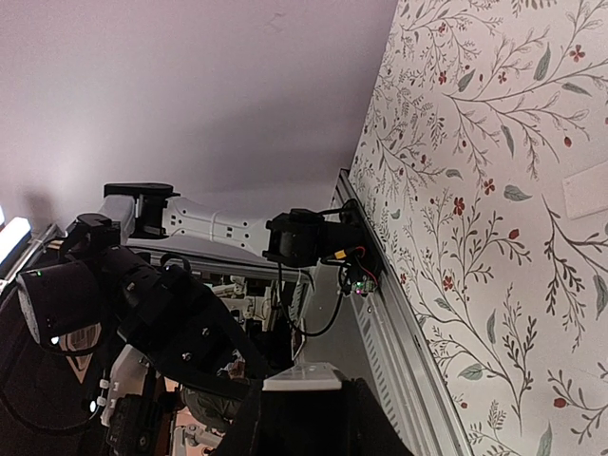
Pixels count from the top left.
> what depth is point (435, 66) at
Give it in cm.
Estimated at 35.4 cm.
> Which sits further from the lens, point (261, 107) or point (374, 307)?
Point (261, 107), by depth.
> What depth does the camera see point (295, 419) at in cm?
6.9 cm, roughly.
> Give the depth of point (138, 193) relative to the camera. Give it in cm.
Somewhere near 49.4 cm.
> Where along the depth axis is point (93, 197), counting from the camera in cm?
It's roughly 66.7 cm from the lens.
> Find the distance between point (138, 366) and the camera. Give it in cm.
Point (138, 366) sits about 19.6 cm away.
> how far is it point (138, 193) to point (261, 107)
Give it in cm.
Roughly 29.0 cm.
